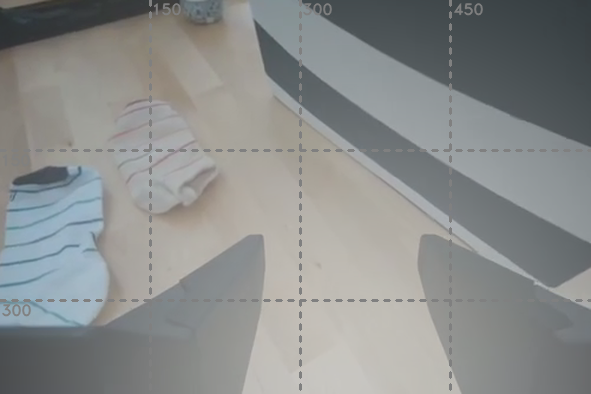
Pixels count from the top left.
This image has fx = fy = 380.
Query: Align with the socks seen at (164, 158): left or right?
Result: left
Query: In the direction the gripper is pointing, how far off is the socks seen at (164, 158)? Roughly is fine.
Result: about 9 inches
